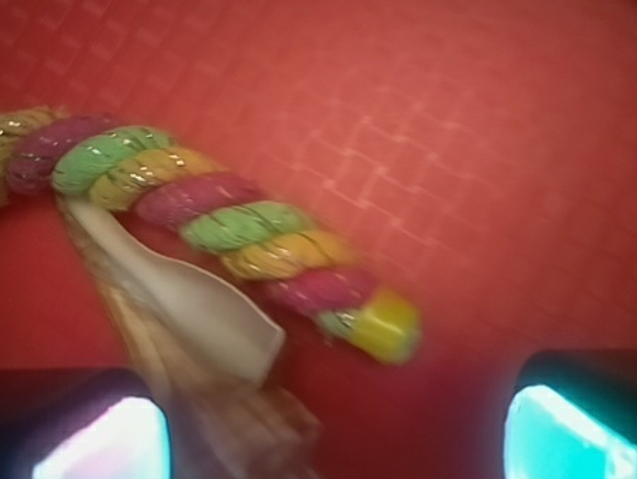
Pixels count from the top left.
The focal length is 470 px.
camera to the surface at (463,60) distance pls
10.2 cm
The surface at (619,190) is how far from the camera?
9.9 cm
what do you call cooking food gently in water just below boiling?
simmering
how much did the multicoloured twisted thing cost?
i can't tell its price from the photo.
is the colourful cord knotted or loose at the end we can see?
it's not knotted, it just ends in a yellow cap.
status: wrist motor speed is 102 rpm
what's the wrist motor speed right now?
the wrist motor is at 102 rpm.
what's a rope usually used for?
a rope is normally used for tying, pulling or hanging things.
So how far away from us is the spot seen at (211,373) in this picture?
8.1 cm
